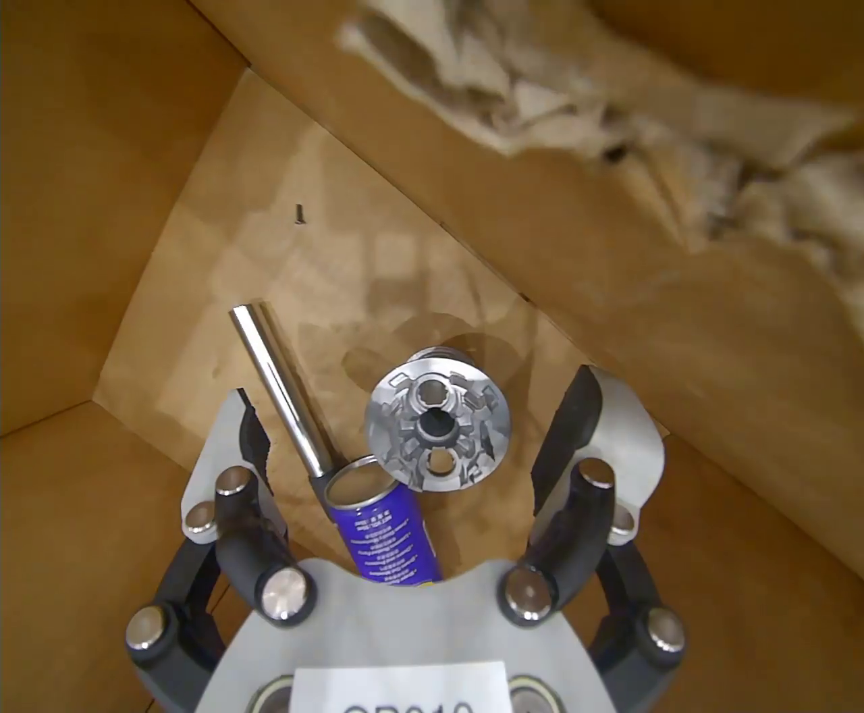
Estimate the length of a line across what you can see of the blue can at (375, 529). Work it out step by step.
Real size ≈ 4.1 cm
Endpoints: (345, 542), (420, 511)
Size in the image = √((420 - 345)² + (542 - 511)²) = 81 px
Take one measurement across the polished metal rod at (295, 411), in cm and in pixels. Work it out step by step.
Real size ≈ 10.5 cm
Endpoints: (244, 305), (326, 475)
Size in the image = √((326 - 244)² + (475 - 305)²) = 189 px
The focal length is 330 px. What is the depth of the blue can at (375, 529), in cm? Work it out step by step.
Depth = focal length · real size / size in the image = 330 · 4.1 / 81 = 16.7 cm
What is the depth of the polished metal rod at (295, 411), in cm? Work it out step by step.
Depth = focal length · real size / size in the image = 330 · 10.5 / 189 = 18.3 cm
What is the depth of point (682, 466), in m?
0.17
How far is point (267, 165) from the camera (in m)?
0.16
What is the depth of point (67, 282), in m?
0.14
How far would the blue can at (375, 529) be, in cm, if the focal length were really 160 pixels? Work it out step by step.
Depth = focal length · real size / size in the image = 160 · 4.1 / 81 = 8.1 cm
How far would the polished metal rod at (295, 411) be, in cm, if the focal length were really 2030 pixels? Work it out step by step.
Depth = focal length · real size / size in the image = 2030 · 10.5 / 189 = 112.8 cm
